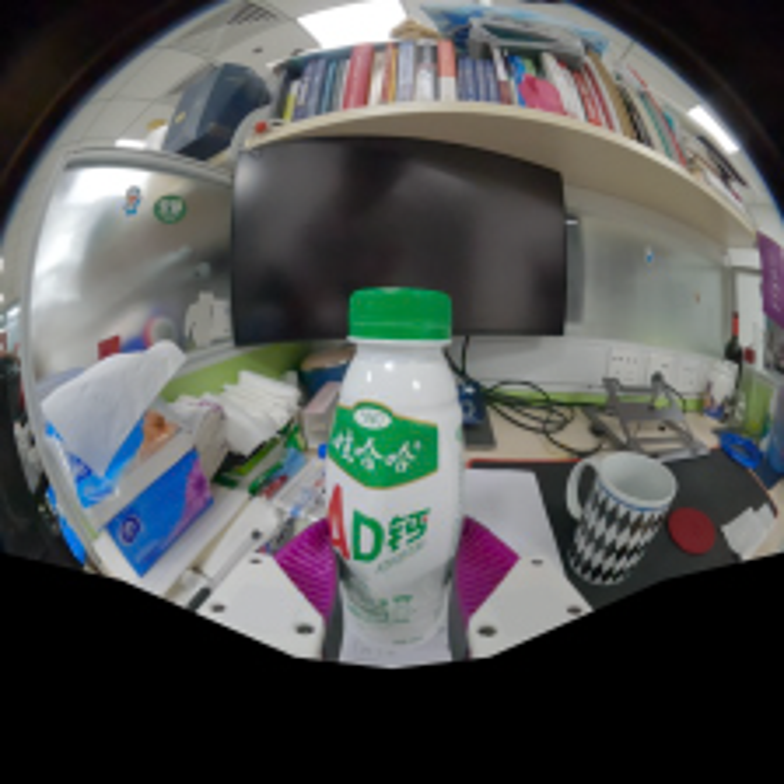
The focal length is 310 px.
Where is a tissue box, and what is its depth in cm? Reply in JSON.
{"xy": [148, 502], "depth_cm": 17.6}
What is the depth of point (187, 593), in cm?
15.9
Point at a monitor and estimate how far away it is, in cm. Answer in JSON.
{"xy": [404, 236], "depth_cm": 40.8}
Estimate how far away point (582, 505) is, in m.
0.279
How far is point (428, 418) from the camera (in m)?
0.090
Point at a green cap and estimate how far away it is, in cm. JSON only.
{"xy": [404, 316], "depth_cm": 8.8}
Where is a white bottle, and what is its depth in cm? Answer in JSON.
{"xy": [390, 481], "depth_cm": 8.9}
